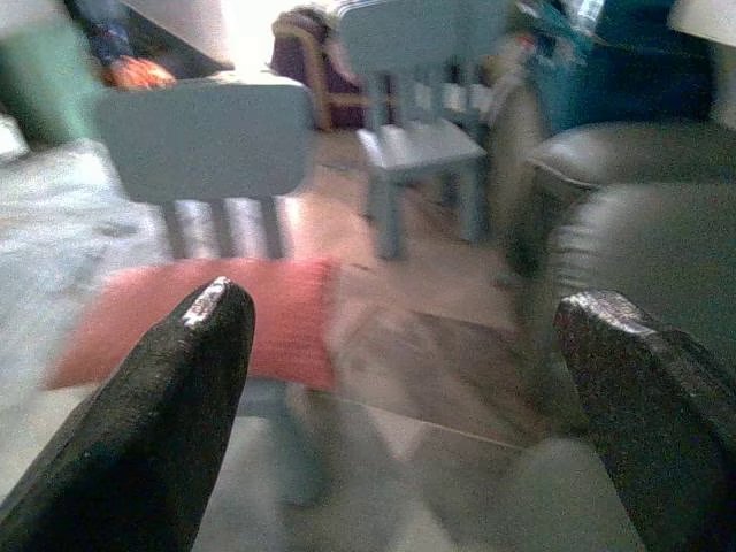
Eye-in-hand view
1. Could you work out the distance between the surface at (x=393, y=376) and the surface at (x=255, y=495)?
375 mm
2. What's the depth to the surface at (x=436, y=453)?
911 mm
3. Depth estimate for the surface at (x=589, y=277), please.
417 mm
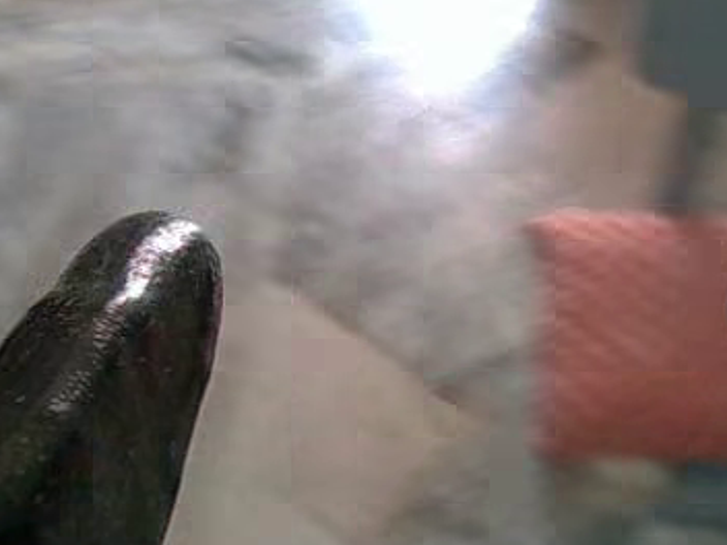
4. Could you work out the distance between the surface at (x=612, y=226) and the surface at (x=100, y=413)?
734 mm
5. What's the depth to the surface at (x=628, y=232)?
753 mm
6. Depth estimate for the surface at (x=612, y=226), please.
760 mm
